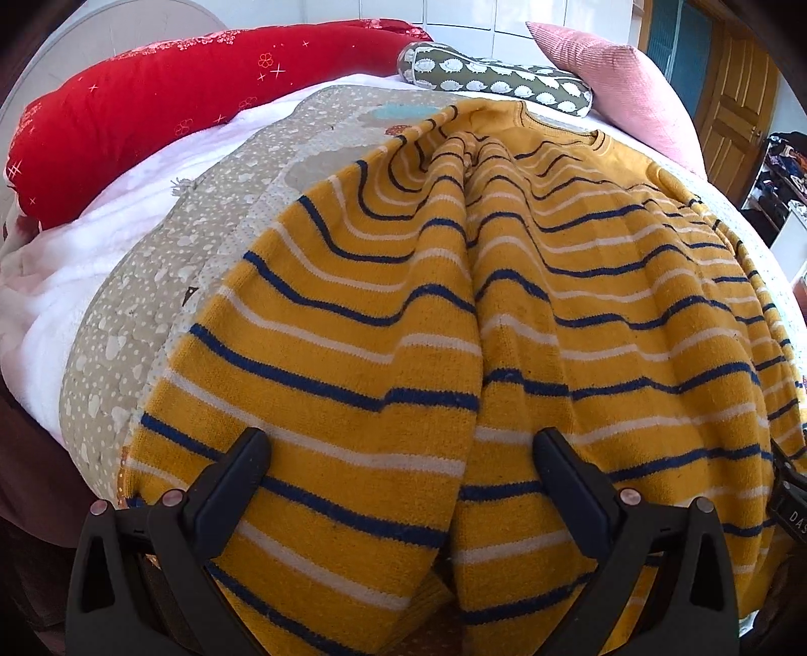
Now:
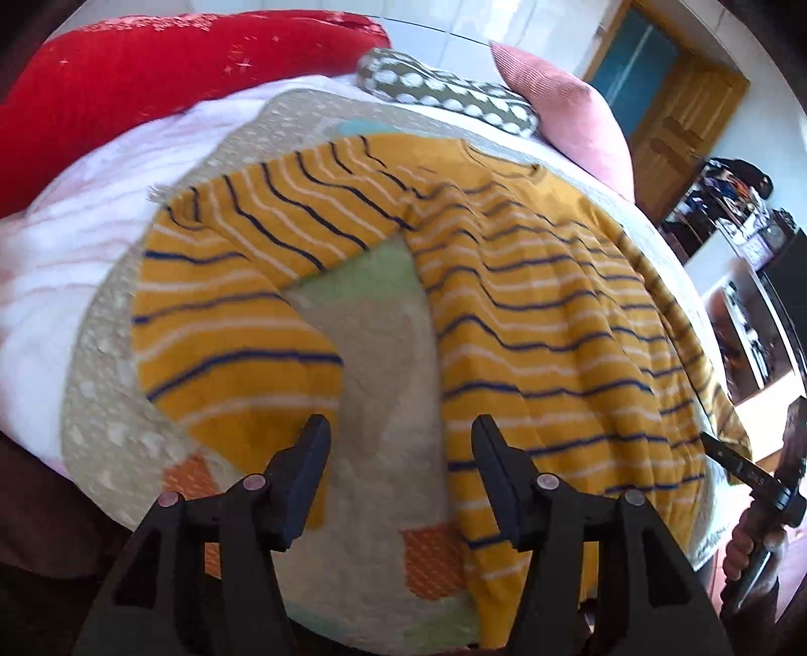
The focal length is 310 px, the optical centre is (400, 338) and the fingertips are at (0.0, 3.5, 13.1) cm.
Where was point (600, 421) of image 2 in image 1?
[699, 429]
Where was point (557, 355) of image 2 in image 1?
[637, 332]
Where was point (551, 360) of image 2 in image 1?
[629, 339]
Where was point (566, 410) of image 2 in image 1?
[654, 413]
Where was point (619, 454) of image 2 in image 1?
[722, 478]
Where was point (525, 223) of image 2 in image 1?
[585, 176]
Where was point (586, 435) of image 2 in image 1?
[677, 452]
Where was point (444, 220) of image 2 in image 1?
[482, 172]
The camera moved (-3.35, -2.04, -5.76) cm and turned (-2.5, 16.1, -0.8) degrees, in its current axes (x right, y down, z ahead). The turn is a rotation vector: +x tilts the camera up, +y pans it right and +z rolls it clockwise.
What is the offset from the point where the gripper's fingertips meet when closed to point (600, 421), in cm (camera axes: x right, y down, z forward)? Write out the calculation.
Same point in image 1: (699, 429)
Lens distortion: too large to triangulate
Estimated depth ≈ 18.0 cm
Right of the camera ≈ 14.1 cm
Down from the camera ≈ 5.8 cm
Offset = (right, down, depth) - fingertips = (14.1, 5.8, 18.0) - (0.0, 3.5, 13.1) = (14.1, 2.3, 4.9) cm
If I closed now, would that point be between the fingertips? no
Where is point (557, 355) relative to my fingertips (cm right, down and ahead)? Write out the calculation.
Same point in image 1: (637, 332)
Lens distortion: too large to triangulate
Estimated depth ≈ 21.1 cm
Right of the camera ≈ 11.7 cm
Down from the camera ≈ 1.2 cm
Offset = (right, down, depth) - fingertips = (11.7, 1.2, 21.1) - (0.0, 3.5, 13.1) = (11.7, -2.3, 8.0) cm
If I closed now, would that point be between the fingertips? no
